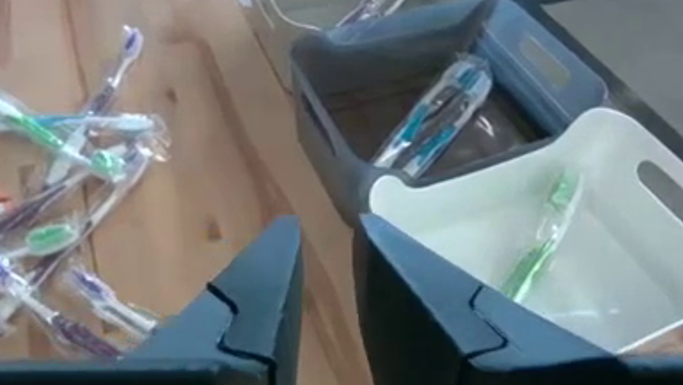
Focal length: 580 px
(1) Determine the distance from point (373, 300) to point (213, 125).
Options: 39.2 centimeters | 17.8 centimeters | 86.2 centimeters | 8.1 centimeters
Solution: 39.2 centimeters
(2) From where this photo was taken, how far away is point (373, 300)?
Options: 9.6 centimeters | 2.7 centimeters | 1.4 centimeters | 5.0 centimeters
Solution: 9.6 centimeters
(3) quick q: point (50, 87) under 27 centimeters from the cam?
Options: No | Yes
Solution: No
(4) Which lies at the greater depth: point (632, 304) or point (440, 102)?
Options: point (440, 102) | point (632, 304)
Solution: point (440, 102)
(5) What's the range from the camera to point (50, 164)?
Options: 42.0 centimeters | 24.0 centimeters
Solution: 42.0 centimeters
(6) Based on this photo, what's the distance between point (311, 215) and point (50, 164)?
Options: 34.5 centimeters | 99.9 centimeters | 58.7 centimeters | 20.3 centimeters
Solution: 20.3 centimeters
(7) camera to point (213, 125) distance pls
Options: 72.1 centimeters | 46.5 centimeters
Solution: 46.5 centimeters
(8) Calculate the distance from point (440, 102) to point (632, 304).
Options: 19.5 centimeters | 10.6 centimeters
Solution: 19.5 centimeters
